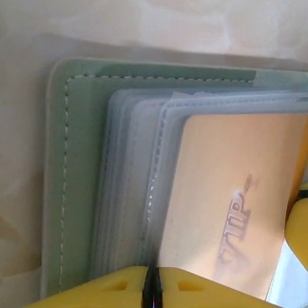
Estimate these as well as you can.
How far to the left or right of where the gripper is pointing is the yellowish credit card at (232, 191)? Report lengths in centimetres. Right by 2.2 centimetres.
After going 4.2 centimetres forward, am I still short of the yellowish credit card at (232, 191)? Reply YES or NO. NO.
